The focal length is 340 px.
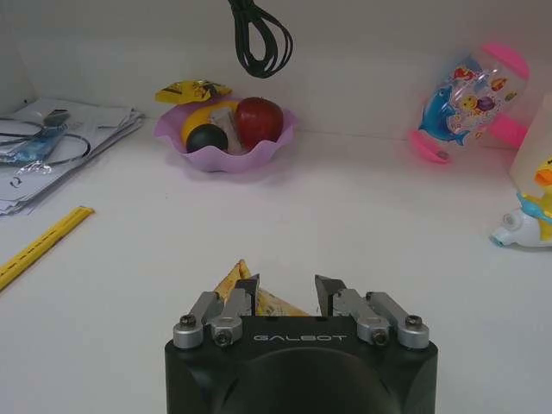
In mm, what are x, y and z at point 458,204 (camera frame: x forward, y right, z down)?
(455, 253, -7)

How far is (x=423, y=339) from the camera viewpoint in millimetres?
124

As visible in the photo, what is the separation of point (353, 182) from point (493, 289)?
0.737 feet

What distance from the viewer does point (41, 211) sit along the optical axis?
1.398 feet

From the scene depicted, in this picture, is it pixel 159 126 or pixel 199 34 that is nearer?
pixel 159 126

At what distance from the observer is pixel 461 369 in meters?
0.272

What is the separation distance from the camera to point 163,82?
62.5 cm

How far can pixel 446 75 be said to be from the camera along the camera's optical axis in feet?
1.765

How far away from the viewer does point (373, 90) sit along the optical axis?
22.56 inches

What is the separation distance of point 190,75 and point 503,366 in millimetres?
606

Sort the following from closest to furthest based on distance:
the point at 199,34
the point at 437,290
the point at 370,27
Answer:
the point at 437,290 < the point at 370,27 < the point at 199,34

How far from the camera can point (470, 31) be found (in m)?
0.498

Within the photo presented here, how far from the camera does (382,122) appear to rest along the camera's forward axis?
0.602 metres

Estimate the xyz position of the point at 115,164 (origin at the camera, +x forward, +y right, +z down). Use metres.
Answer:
(0.523, -0.244, -0.072)

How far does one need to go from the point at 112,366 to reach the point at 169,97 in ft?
1.316

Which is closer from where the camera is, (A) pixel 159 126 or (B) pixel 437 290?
(B) pixel 437 290

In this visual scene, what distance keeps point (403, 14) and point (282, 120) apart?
238 mm

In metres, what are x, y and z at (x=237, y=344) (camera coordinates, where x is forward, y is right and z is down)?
(0.123, -0.013, 0.049)

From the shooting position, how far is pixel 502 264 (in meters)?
0.367

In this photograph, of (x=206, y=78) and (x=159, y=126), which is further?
(x=206, y=78)

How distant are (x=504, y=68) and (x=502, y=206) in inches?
7.31

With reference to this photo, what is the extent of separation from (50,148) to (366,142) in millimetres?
516

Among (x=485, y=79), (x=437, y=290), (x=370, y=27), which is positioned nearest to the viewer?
(x=437, y=290)
